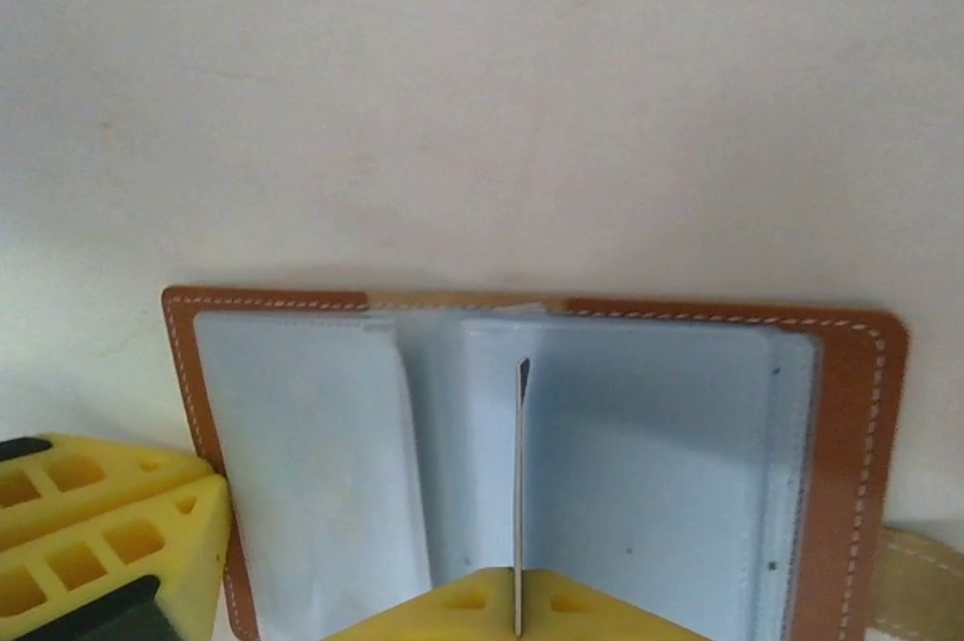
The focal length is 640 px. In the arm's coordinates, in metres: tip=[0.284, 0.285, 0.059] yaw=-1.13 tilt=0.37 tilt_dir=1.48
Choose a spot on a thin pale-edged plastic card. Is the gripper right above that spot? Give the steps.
Thin pale-edged plastic card: pixel (519, 454)
Spot straight below the gripper: (578, 495)
Gap right in the image ≈ -0.010 m
Gap up in the image ≈ 0.008 m
Image right, in the arm's axes = (cos(yaw), sin(yaw)) = (cos(-1.13), sin(-1.13)) = (0.427, -0.904)
Image up, in the arm's axes = (-sin(yaw), cos(yaw)) = (0.904, 0.427)
Move = gap right × image right + gap up × image up = -0.010 × (0.427, -0.904) + 0.008 × (0.904, 0.427) = (0.003, 0.012) m
New position = tip + move = (0.284, 0.285) + (0.003, 0.012) = (0.287, 0.297) m
Length of the move = √(0.003² + 0.012²) = 0.012 m
Lined up (within 0.02 m)? 0.012 < 0.02, so yes
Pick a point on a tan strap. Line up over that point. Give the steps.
Tan strap: pixel (951, 606)
Spot straight below the gripper: (578, 495)
Gap right in the image ≈ 0.070 m
Gap up in the image ≈ -0.014 m
Image right, in the arm's axes = (cos(yaw), sin(yaw)) = (cos(-1.13), sin(-1.13)) = (0.427, -0.904)
Image up, in the arm's axes = (-sin(yaw), cos(yaw)) = (0.904, 0.427)
Move = gap right × image right + gap up × image up = 0.070 × (0.427, -0.904) + (-0.014) × (0.904, 0.427) = (0.017, -0.069) m
New position = tip + move = (0.284, 0.285) + (0.017, -0.069) = (0.301, 0.216) m
Length of the move = √(0.017² + (-0.069)²) = 0.071 m
Lined up already (within 0.02 m)? 0.071 ≥ 0.02, so no
